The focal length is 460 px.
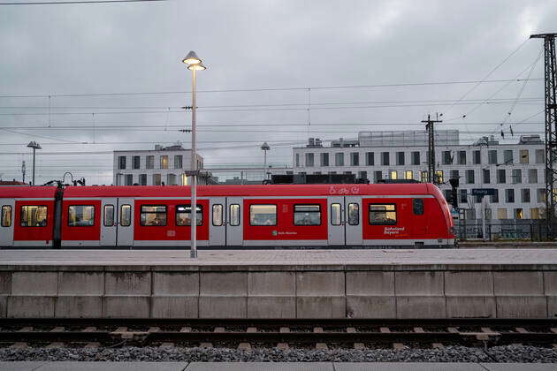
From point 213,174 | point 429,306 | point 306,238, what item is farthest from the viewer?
point 213,174

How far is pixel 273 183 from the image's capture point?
22.4m

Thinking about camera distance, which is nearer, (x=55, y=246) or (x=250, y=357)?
(x=250, y=357)

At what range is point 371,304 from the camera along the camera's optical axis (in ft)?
32.6

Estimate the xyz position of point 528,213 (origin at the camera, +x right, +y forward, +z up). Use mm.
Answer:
(33267, 61875, -3709)

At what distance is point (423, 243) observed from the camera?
20.7 meters

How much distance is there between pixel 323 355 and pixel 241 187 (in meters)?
13.9

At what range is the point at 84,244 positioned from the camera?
21.9 m

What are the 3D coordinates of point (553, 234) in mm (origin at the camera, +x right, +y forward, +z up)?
(17878, 30156, -3185)

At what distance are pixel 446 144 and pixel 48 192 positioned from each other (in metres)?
54.9

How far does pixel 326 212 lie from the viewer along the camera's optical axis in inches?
825

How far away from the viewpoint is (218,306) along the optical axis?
10.0 meters

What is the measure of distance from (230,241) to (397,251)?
763cm

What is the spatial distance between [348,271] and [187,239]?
12.9 metres

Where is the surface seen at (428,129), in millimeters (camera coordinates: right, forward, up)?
(12793, 39656, 4793)

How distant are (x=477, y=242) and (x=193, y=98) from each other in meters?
22.3

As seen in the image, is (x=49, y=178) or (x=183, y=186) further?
(x=49, y=178)

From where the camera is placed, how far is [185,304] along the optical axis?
10.1 m

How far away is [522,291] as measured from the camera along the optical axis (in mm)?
9938

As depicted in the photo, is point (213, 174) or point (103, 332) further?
point (213, 174)

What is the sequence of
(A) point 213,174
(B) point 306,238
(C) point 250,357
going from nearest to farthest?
1. (C) point 250,357
2. (B) point 306,238
3. (A) point 213,174

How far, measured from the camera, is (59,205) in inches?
867

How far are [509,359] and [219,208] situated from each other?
49.6 feet
